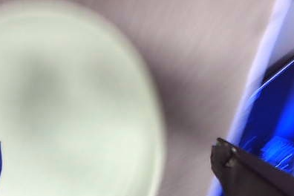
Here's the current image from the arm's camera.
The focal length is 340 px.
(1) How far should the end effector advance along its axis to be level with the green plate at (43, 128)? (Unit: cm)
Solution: 12.7
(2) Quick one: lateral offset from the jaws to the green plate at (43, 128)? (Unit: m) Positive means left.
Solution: 0.053
